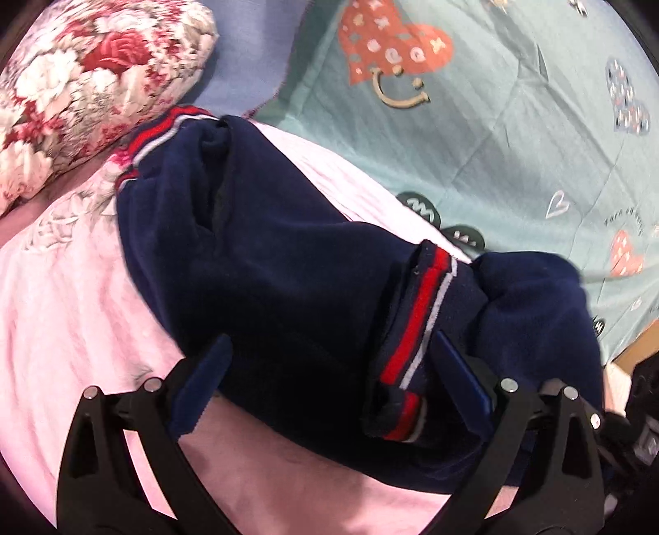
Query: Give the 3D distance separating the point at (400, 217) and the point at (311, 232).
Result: Looks like 7.3 inches.
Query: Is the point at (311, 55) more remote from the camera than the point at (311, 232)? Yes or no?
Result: Yes.
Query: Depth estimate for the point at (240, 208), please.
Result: That's 5.0 inches.
